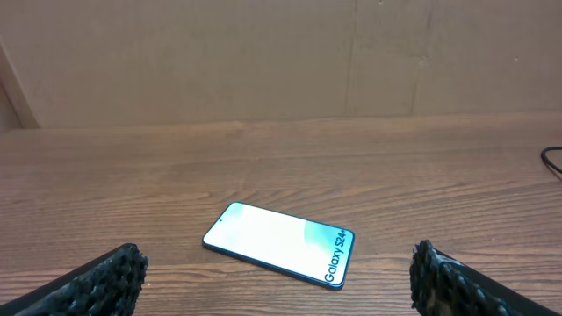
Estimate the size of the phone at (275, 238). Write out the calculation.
Real size ~ 15.4 cm
Edge pixels: (217, 220), (347, 262)
Apparent size = sqrt((347 - 217)**2 + (262 - 220)**2) = 137 px
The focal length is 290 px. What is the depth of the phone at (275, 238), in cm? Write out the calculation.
Distance = focal length * real size / apparent size = 290 * 15.4 / 137 = 32.6 cm
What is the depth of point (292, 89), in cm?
59.3
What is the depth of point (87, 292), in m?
0.07
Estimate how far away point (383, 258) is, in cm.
29.6
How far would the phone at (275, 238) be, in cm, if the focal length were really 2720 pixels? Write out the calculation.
Distance = focal length * real size / apparent size = 2720 * 15.4 / 137 = 305.8 cm
